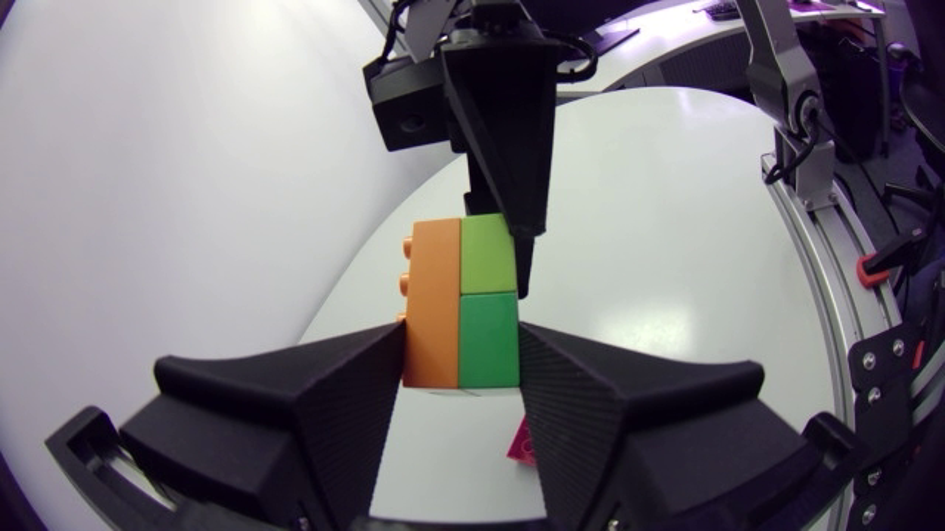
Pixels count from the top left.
### Find the true width of the orange brick near (431, 359).
The orange brick near (431, 359): about 17 mm.

### Camera-to-green brick near (488, 310) range?
Maybe 104 mm.

### What is the true 3D distance from the green brick near (488, 310) to the orange brick near (431, 359)?
Straight line: 23 mm.

